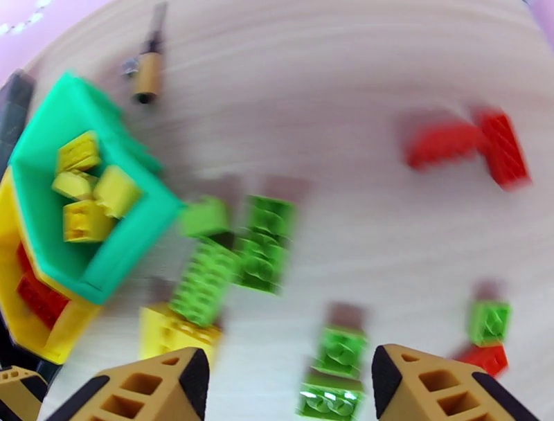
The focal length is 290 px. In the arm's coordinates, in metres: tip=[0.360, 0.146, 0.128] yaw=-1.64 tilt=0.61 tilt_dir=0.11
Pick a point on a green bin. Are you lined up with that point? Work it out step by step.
Green bin: pixel (131, 242)
Spot straight below the gripper: (309, 303)
Error right in the picture ≈ -0.127 m
Error up in the picture ≈ 0.044 m
Picture right, in the arm's axes = (cos(yaw), sin(yaw)) = (cos(-1.64), sin(-1.64)) = (-0.069, -0.998)
Picture up, in the arm's axes = (-sin(yaw), cos(yaw)) = (0.998, -0.069)
Move = error right × picture right + error up × picture up = -0.127 × (-0.069, -0.998) + 0.044 × (0.998, -0.069) = (0.053, 0.124) m
Goal = tip + move = (0.360, 0.146) + (0.053, 0.124) = (0.413, 0.270) m
Distance to move = √(0.053² + 0.124²) = 0.135 m
Lined up (within 0.02 m)? 0.135 ≥ 0.02, so no
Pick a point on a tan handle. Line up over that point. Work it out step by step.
Tan handle: pixel (149, 66)
Spot straight below the gripper: (309, 303)
Error right in the picture ≈ -0.148 m
Error up in the picture ≈ 0.216 m
Picture right, in the arm's axes = (cos(yaw), sin(yaw)) = (cos(-1.64), sin(-1.64)) = (-0.069, -0.998)
Picture up, in the arm's axes = (-sin(yaw), cos(yaw)) = (0.998, -0.069)
Move = error right × picture right + error up × picture up = -0.148 × (-0.069, -0.998) + 0.216 × (0.998, -0.069) = (0.226, 0.133) m
Goal = tip + move = (0.360, 0.146) + (0.226, 0.133) = (0.586, 0.279) m
Distance to move = √(0.226² + 0.133²) = 0.262 m
Lined up already (within 0.02 m)? 0.262 ≥ 0.02, so no
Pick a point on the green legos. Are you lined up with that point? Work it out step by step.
Green legos: pixel (339, 346)
Spot straight below the gripper: (309, 303)
Error right in the picture ≈ 0.022 m
Error up in the picture ≈ -0.029 m
Picture right, in the arm's axes = (cos(yaw), sin(yaw)) = (cos(-1.64), sin(-1.64)) = (-0.069, -0.998)
Picture up, in the arm's axes = (-sin(yaw), cos(yaw)) = (0.998, -0.069)
Move = error right × picture right + error up × picture up = 0.022 × (-0.069, -0.998) + (-0.029) × (0.998, -0.069) = (-0.030, -0.020) m
Goal = tip + move = (0.360, 0.146) + (-0.030, -0.020) = (0.330, 0.126) m
Distance to move = √((-0.030)² + (-0.020)²) = 0.036 m
Lined up (within 0.02 m)? 0.036 ≥ 0.02, so no
